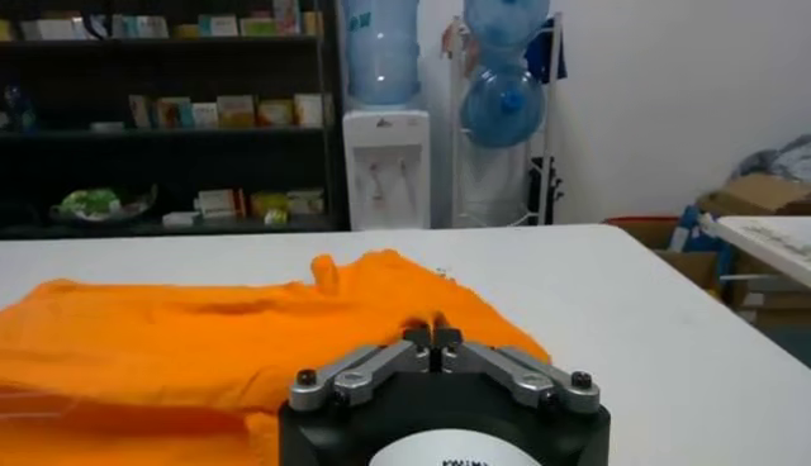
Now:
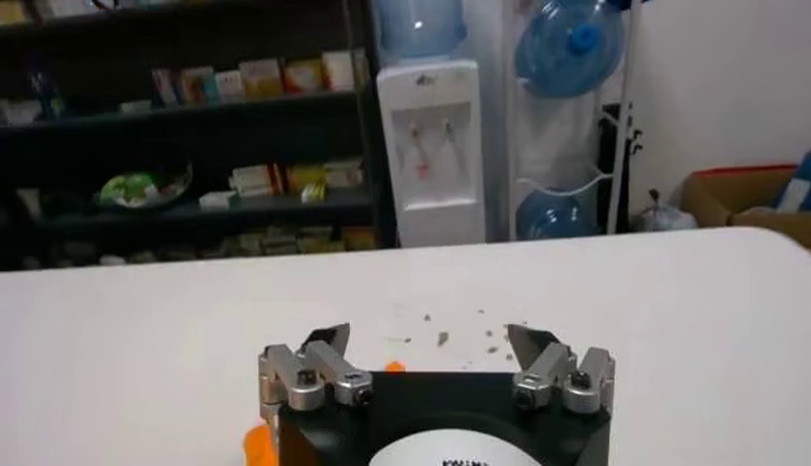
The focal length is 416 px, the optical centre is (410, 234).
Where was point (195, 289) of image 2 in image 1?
[206, 252]
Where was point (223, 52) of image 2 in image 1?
[202, 85]
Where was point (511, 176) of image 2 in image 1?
[454, 211]
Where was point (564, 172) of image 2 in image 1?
[500, 213]
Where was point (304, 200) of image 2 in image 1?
[267, 223]
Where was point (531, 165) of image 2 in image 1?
[472, 203]
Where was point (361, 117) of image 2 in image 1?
[327, 151]
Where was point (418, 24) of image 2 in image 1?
[381, 78]
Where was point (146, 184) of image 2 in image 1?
[110, 199]
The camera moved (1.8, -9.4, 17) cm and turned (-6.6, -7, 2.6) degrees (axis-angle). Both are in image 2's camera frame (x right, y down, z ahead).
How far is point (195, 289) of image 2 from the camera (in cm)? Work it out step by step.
In image 1: (206, 252)
Lens distortion: small
Corrected for the turn = (206, 252) rotated by (6.6, 7, -2.6) degrees = (266, 212)
Parallax in y = 212 − 289 = -77 px
Pixels from centre = 212 − 234 = -22 px
Depth = (focal length × move down − pixels from centre × move ahead) / parallax = (416 × (-9.4) − (-22) × 17) / (-77) = (-3910.4 − (-374)) / (-77) = -3536.4 / (-77) = 45.9 cm
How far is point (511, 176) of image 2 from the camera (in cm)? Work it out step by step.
In image 1: (454, 211)
Lens distortion: small
Corrected for the turn = (454, 211) rotated by (6.6, 7, -2.6) degrees = (505, 158)
Parallax in y = 158 − 176 = -18 px
Pixels from centre = 158 − 234 = -76 px
Depth = (focal length × move down − pixels from centre × move ahead) / parallax = (416 × (-9.4) − (-76) × 17) / (-18) = (-3910.4 − (-1292)) / (-18) = -2618.4 / (-18) = 145.5 cm
